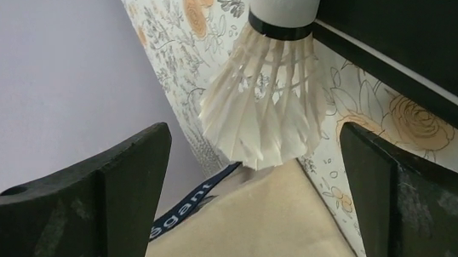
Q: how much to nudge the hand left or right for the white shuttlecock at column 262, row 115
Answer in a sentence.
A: Measured sideways from the fingers, the position of the white shuttlecock is 0.004 metres right.
